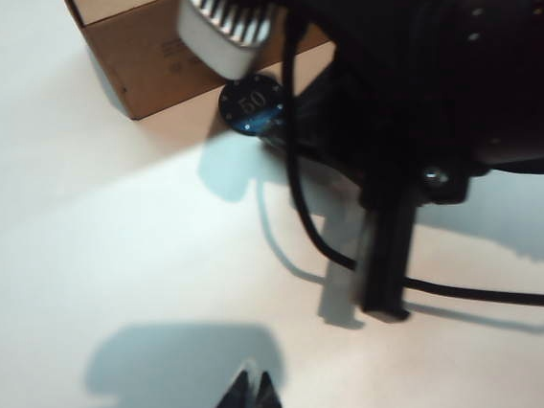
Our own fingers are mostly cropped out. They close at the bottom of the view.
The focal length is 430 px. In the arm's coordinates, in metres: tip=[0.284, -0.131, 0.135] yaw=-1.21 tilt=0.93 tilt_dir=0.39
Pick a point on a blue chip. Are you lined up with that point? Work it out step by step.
Blue chip: at (251, 103)
Going straight down, the gripper lands at: (278, 402)
Offset right in the picture: about -0.021 m
Offset up in the picture: about 0.152 m
Picture right, in the arm's axes = (cos(yaw), sin(yaw)) = (cos(-1.21), sin(-1.21)) = (0.353, -0.936)
Picture up, in the arm's axes = (-sin(yaw), cos(yaw)) = (0.936, 0.353)
Move = offset right * picture right + offset up * picture up = -0.021 * (0.353, -0.936) + 0.152 * (0.936, 0.353) = (0.135, 0.073) m
Target = tip + move = (0.284, -0.131) + (0.135, 0.073) = (0.419, -0.058) m
Length of the move = sqrt(0.135^2 + 0.073^2) = 0.153 m
Lined up (within 0.02 m)? 0.153 >= 0.02, so no
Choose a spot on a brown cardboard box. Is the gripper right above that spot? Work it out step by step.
Brown cardboard box: at (125, 22)
Going straight down, the gripper lands at: (278, 402)
Offset right in the picture: about -0.066 m
Offset up in the picture: about 0.143 m
Picture right, in the arm's axes = (cos(yaw), sin(yaw)) = (cos(-1.21), sin(-1.21)) = (0.353, -0.936)
Picture up, in the arm's axes = (-sin(yaw), cos(yaw)) = (0.936, 0.353)
Move = offset right * picture right + offset up * picture up = -0.066 * (0.353, -0.936) + 0.143 * (0.936, 0.353) = (0.111, 0.112) m
Target = tip + move = (0.284, -0.131) + (0.111, 0.112) = (0.395, -0.019) m
Length of the move = sqrt(0.111^2 + 0.112^2) = 0.158 m
Lined up (within 0.02 m)? 0.158 >= 0.02, so no
